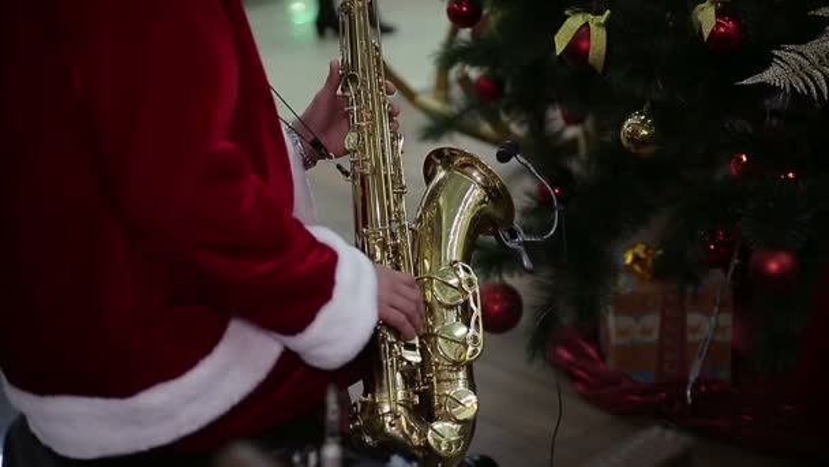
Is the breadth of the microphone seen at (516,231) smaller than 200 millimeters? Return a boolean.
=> True
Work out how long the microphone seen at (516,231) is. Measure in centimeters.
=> Roughly 20 centimeters at its longest.
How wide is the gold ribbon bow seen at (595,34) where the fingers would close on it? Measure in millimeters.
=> I'd put it at 94 millimeters.
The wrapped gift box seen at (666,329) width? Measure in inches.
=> About 10 inches.
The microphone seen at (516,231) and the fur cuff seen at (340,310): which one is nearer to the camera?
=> The fur cuff, it seems.
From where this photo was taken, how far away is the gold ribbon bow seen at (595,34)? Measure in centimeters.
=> Roughly 260 centimeters.
